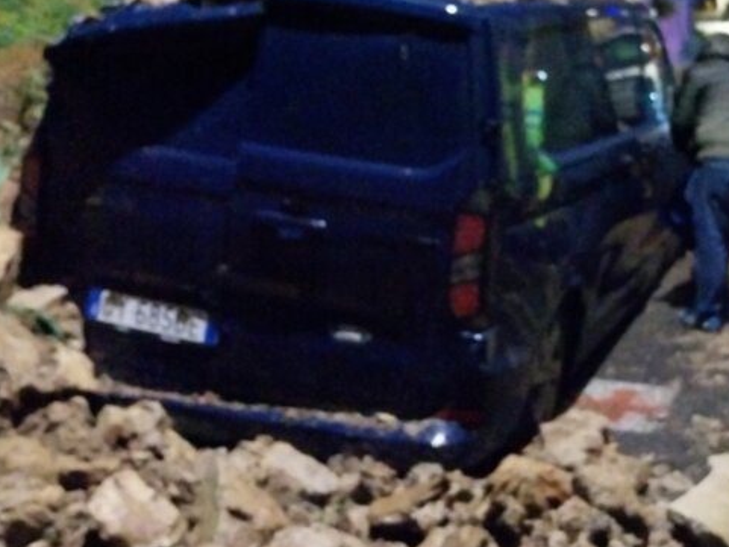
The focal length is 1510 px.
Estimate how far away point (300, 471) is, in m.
4.867
